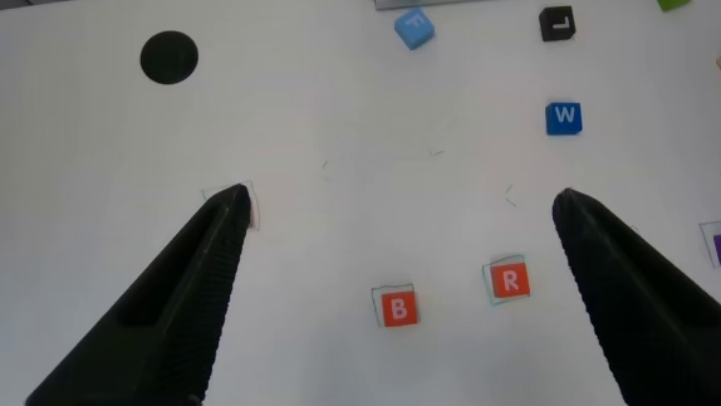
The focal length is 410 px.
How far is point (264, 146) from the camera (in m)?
0.403
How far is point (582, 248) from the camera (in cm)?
10.5
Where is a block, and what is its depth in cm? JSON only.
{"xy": [415, 28], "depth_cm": 40.8}
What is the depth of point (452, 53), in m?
0.423
